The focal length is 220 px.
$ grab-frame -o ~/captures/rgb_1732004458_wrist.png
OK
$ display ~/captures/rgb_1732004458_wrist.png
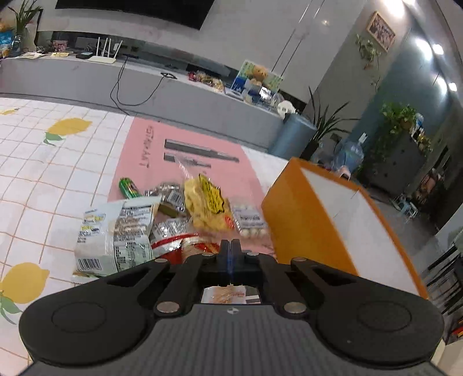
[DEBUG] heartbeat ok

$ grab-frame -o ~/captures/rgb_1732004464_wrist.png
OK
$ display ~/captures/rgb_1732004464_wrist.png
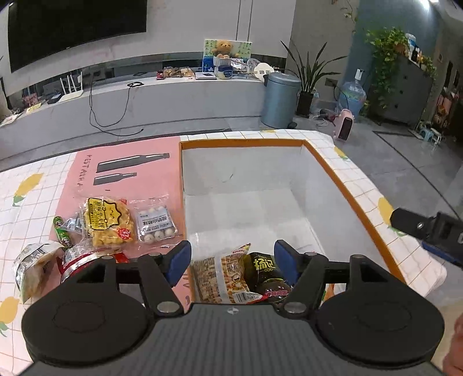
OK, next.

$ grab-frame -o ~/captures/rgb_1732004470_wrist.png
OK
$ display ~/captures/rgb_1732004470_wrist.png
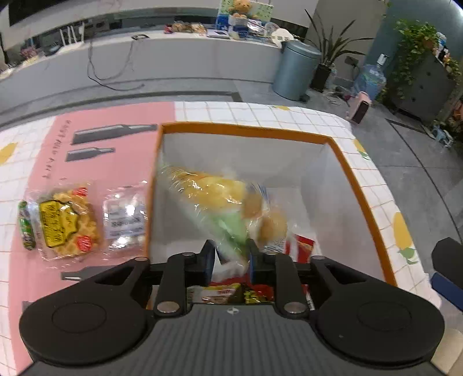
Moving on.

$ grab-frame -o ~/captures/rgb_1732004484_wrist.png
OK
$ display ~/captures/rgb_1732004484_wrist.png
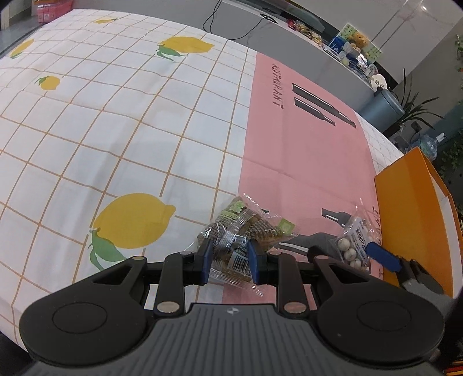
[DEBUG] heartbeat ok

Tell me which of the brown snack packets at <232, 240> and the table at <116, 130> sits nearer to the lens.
the brown snack packets
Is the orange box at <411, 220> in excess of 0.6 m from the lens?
no
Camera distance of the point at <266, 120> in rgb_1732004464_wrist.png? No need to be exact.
1.52 m
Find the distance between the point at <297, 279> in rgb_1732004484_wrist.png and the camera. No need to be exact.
0.08 m
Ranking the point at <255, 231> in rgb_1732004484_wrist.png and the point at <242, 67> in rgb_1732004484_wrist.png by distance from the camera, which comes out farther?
the point at <242, 67> in rgb_1732004484_wrist.png
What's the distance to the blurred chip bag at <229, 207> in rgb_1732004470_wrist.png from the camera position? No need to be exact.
0.14 m
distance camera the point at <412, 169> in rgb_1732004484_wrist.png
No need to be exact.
0.26 m
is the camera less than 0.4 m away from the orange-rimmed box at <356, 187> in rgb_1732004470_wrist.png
yes
